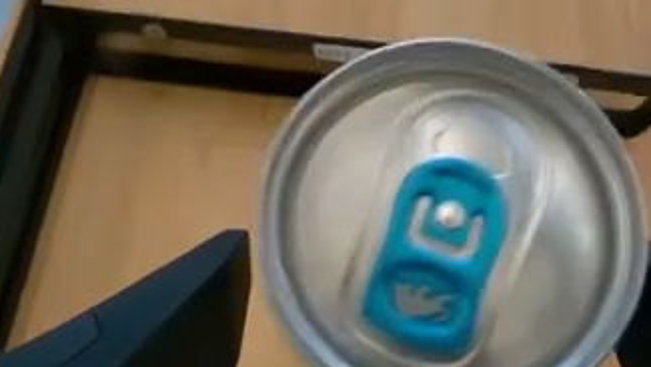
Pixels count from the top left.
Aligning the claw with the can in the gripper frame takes 0.1 in to the right and 0.6 in up.
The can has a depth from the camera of 3.3 in.
